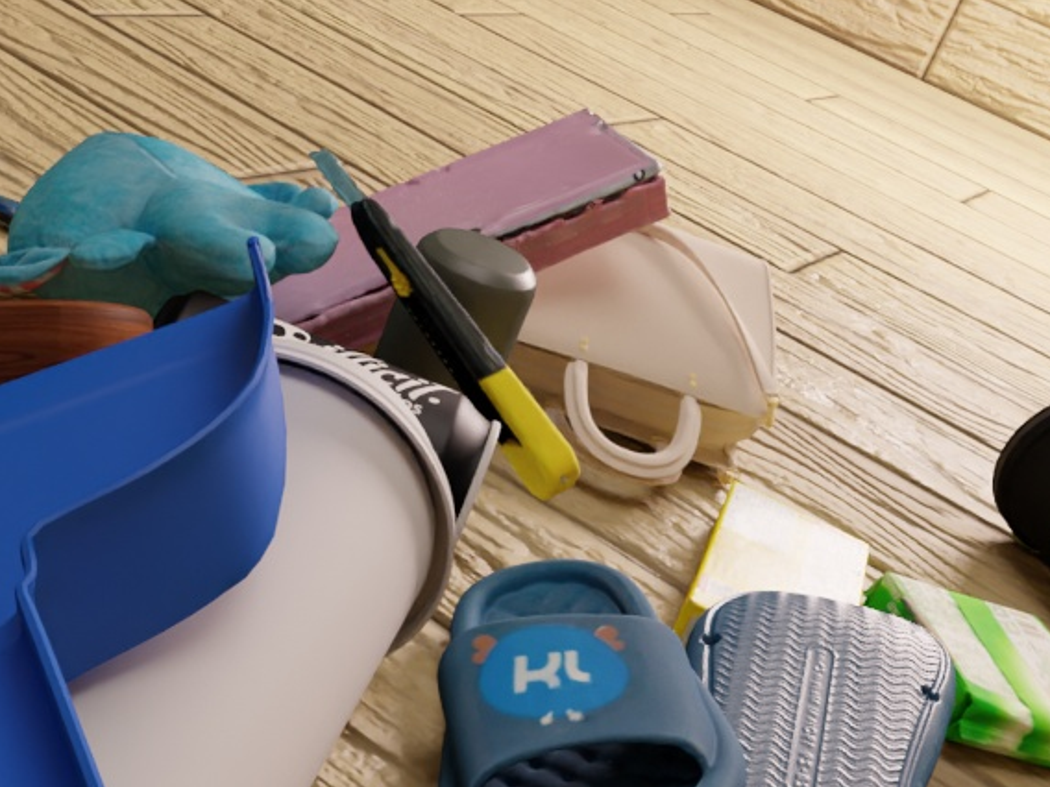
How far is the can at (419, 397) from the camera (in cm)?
70.2
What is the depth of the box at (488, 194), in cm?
87.9
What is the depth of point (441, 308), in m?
0.735
